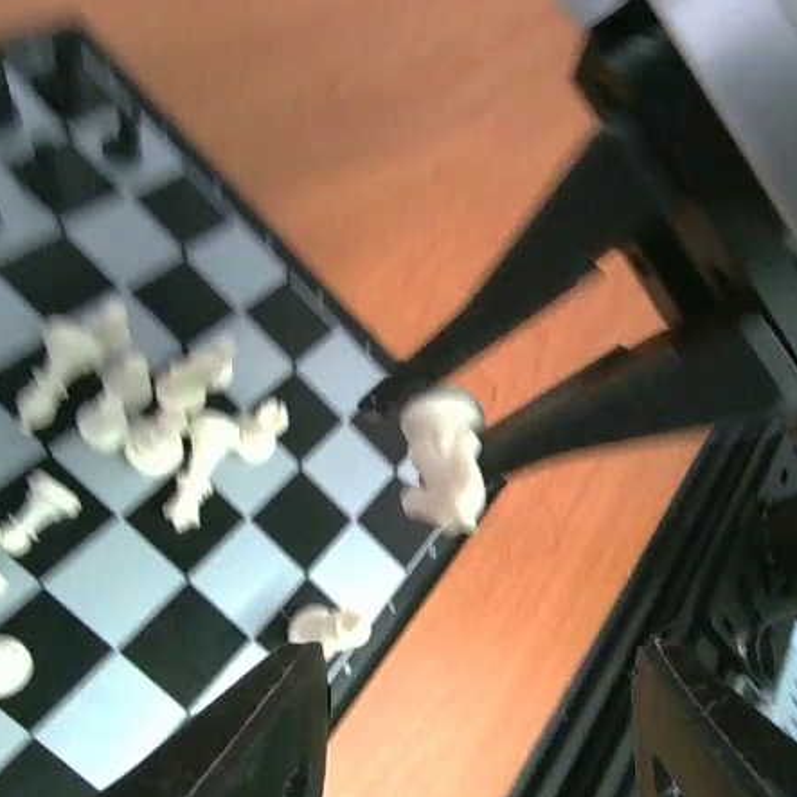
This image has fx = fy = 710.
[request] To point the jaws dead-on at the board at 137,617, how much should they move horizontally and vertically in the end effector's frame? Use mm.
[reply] left 115, down 83
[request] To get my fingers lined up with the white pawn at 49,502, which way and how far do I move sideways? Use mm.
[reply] left 136
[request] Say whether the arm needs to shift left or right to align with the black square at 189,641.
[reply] left
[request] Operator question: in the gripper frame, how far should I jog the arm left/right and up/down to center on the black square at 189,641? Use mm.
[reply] left 101, down 95
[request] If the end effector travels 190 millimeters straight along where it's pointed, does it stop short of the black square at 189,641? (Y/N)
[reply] N
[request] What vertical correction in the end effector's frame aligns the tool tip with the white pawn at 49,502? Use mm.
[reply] down 41
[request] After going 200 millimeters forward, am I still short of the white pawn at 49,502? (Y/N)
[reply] N
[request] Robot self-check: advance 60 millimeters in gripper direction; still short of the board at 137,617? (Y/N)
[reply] Y
